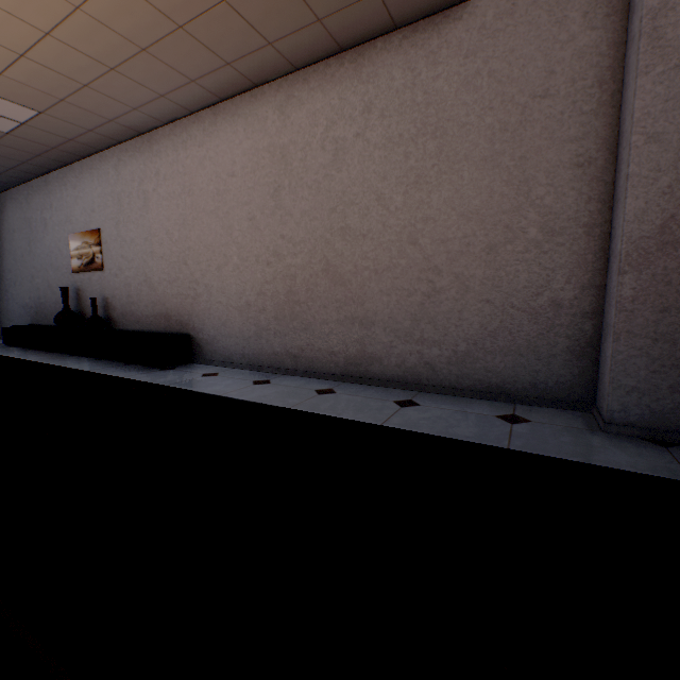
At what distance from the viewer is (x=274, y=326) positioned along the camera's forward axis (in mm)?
3770

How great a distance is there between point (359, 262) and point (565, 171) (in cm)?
167

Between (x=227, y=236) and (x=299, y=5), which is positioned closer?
(x=299, y=5)

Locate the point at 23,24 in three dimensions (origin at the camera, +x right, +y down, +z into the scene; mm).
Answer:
(-2504, -2496, 2693)

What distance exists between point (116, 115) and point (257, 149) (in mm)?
1921

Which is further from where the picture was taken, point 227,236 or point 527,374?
point 227,236

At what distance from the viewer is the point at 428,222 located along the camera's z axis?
2836 mm

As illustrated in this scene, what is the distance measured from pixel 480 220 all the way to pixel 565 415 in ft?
5.11

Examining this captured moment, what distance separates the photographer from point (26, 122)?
4164 millimetres

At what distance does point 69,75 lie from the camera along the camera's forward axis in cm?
331

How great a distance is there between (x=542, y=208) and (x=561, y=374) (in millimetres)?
1209

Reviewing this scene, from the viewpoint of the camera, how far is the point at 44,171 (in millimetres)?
5738

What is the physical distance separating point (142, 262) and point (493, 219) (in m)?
4.54

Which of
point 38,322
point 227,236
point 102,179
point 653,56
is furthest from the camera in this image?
point 38,322

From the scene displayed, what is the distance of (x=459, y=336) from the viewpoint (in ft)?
9.25

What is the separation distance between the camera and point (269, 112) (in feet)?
11.4

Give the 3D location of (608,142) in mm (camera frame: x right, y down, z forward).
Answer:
(1755, -1290, 2225)

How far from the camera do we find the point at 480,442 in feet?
6.40

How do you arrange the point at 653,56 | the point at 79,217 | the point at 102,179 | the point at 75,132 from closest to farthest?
the point at 653,56
the point at 75,132
the point at 102,179
the point at 79,217

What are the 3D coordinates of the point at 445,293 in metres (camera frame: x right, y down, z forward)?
(0.88, -0.39, 2.83)

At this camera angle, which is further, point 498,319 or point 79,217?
point 79,217

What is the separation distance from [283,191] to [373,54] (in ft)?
4.59

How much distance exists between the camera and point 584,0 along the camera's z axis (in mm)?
2203
